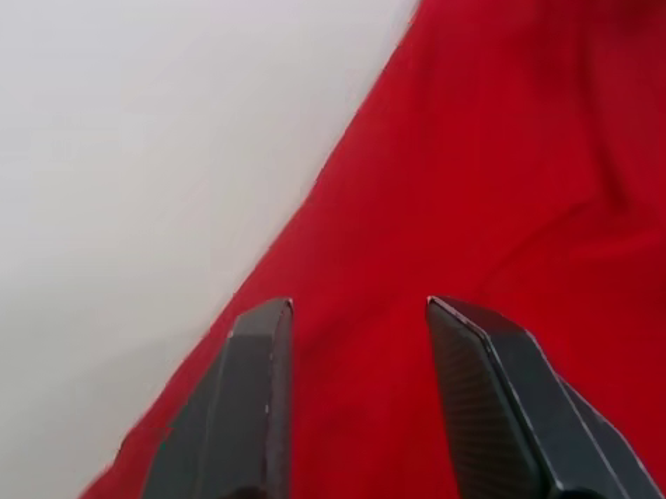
The z-distance from the camera to point (509,3) is 0.24 meters.
Comparing point (461,477) and point (567,149), the smaller distance from the camera belongs to point (461,477).
In the real scene, point (461,477) and point (219,454) are separated by 0.04 meters, point to point.
Between point (481,332) and point (525,45), the greater distance from the camera belongs to point (525,45).
The depth of point (421,74) exceeds that of point (219,454) by 0.15 meters.
The actual distance between point (421,74) and point (567,149) is close to 0.06 meters.
In the real scene, point (509,3) and point (525,45) are separated by 0.02 meters, point to point.
